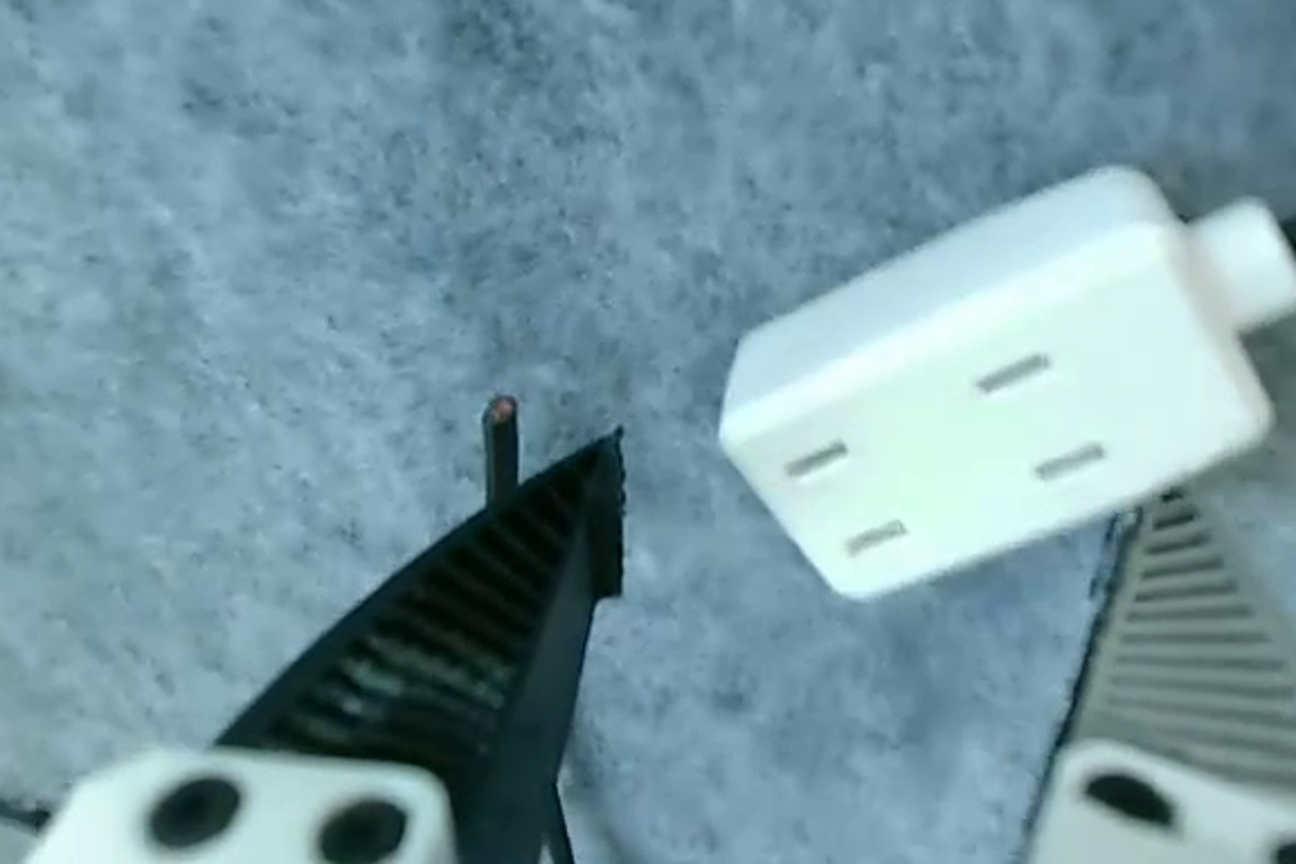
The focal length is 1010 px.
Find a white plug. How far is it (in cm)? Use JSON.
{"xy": [1040, 367], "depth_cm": 10.0}
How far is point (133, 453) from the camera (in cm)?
16.8
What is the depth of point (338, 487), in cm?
16.2
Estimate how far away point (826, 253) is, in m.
0.126
